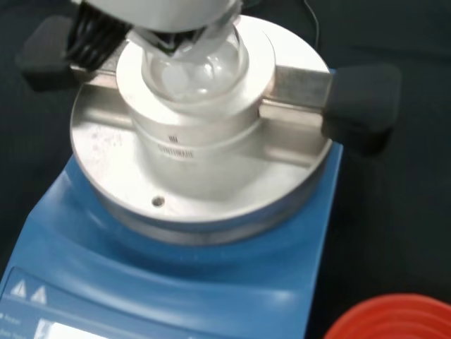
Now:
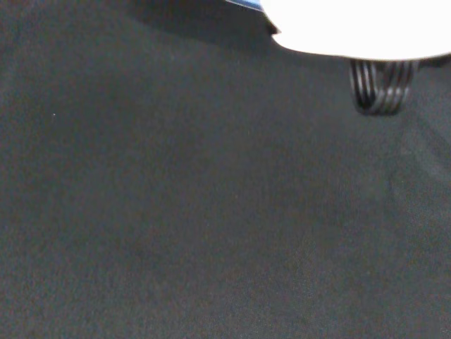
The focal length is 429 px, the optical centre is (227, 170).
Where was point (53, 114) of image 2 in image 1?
out of view
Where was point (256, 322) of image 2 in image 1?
out of view
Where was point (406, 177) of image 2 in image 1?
out of view
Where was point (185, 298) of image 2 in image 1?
out of view
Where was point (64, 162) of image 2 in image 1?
out of view
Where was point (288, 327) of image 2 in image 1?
out of view
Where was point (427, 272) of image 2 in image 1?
out of view
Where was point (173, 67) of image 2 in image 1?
out of view
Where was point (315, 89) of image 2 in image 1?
out of view
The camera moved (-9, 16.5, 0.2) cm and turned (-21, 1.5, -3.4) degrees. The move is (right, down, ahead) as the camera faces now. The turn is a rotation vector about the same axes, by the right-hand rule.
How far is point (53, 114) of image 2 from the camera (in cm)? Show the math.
Same point in image 1: out of view, so can't triangulate
Depth by eye: about 25.1 cm
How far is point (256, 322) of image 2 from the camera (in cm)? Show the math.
Same point in image 1: out of view, so can't triangulate
Depth by eye: about 22.5 cm
